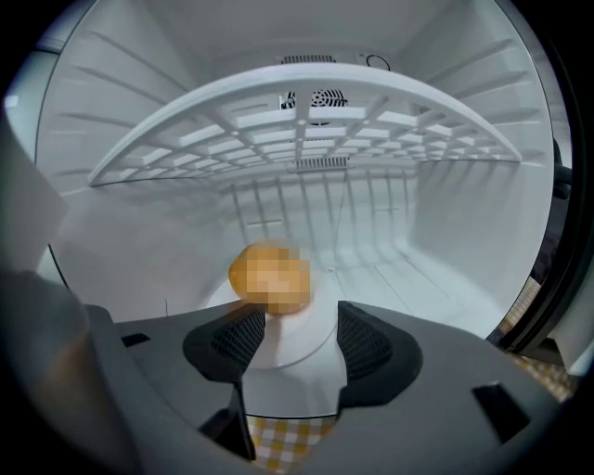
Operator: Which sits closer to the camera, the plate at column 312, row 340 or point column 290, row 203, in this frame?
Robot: Should be the plate at column 312, row 340.
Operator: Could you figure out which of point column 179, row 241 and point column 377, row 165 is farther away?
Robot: Point column 377, row 165 is further away.
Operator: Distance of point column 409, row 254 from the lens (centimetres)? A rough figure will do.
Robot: Roughly 22 cm.
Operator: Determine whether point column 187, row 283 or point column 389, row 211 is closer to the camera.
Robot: The nearer one is point column 187, row 283.
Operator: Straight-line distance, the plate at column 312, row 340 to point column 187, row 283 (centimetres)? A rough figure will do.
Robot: About 15 cm.
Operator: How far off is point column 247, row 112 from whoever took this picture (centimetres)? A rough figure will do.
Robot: About 16 cm.
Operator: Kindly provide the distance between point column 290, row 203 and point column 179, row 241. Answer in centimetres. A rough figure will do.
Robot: Just about 16 cm.
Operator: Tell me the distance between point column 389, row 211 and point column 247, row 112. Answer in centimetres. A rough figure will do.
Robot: 29 cm or so.
